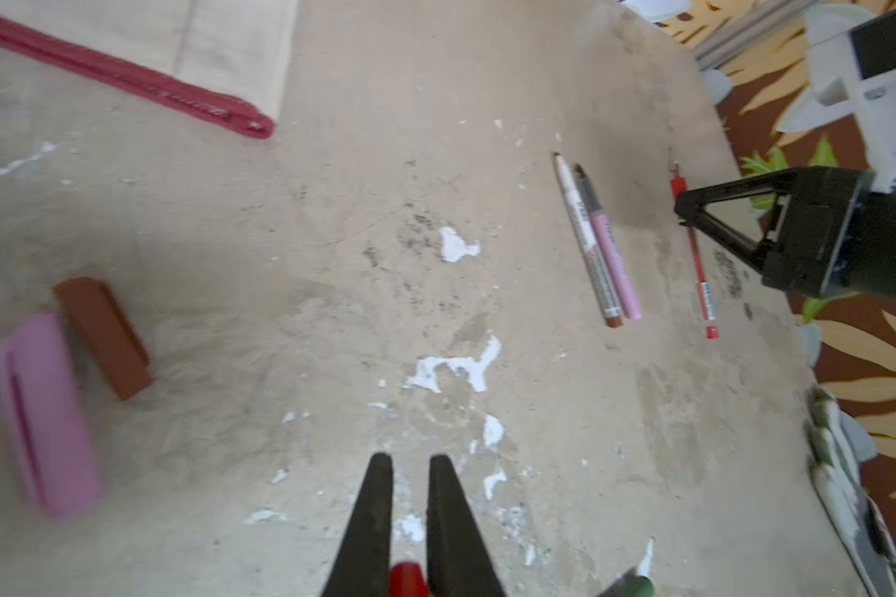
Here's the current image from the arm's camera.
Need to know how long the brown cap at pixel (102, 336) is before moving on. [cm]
4
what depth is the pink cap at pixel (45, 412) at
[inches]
5
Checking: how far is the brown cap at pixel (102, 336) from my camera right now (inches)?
6
